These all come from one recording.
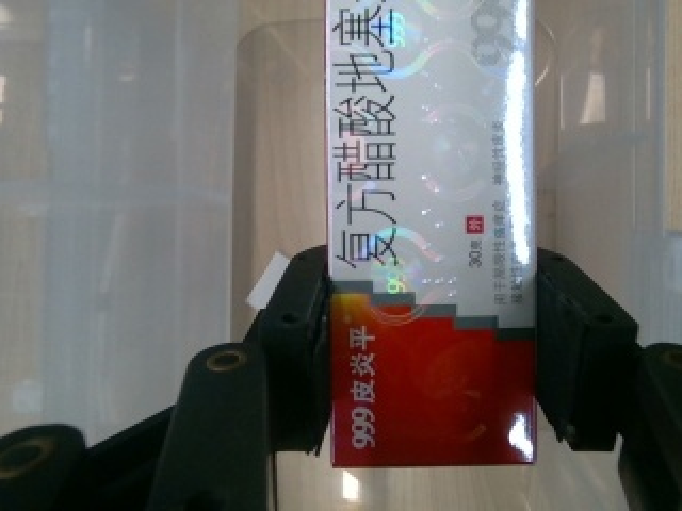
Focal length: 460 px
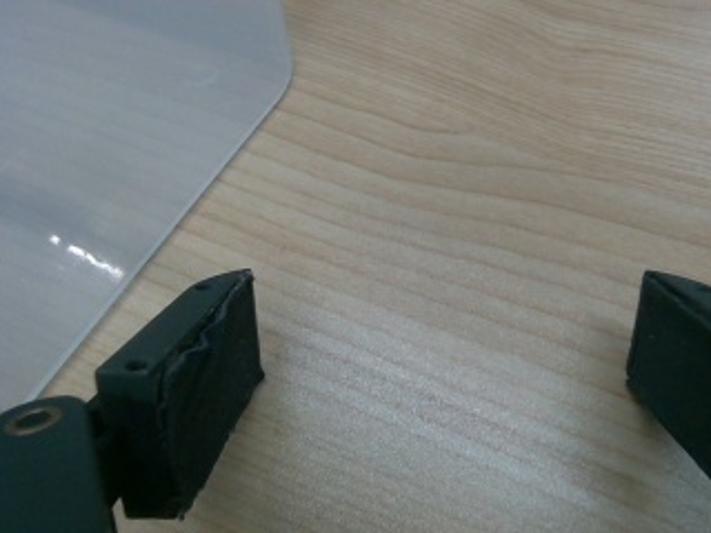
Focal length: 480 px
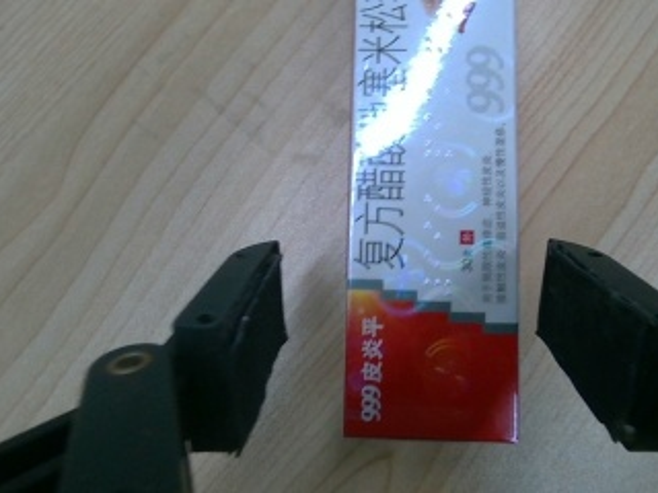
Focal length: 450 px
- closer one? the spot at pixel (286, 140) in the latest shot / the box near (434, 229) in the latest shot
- The box near (434, 229) in the latest shot.
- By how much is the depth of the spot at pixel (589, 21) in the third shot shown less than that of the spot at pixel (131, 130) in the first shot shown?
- 15.2cm.
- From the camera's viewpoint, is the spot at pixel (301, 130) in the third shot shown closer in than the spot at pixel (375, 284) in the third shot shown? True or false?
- False.
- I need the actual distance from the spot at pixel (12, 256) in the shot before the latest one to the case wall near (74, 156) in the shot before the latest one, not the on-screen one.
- 3.2cm.
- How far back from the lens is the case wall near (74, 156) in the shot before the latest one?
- 14.0cm.
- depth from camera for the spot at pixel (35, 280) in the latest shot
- 13.4cm.
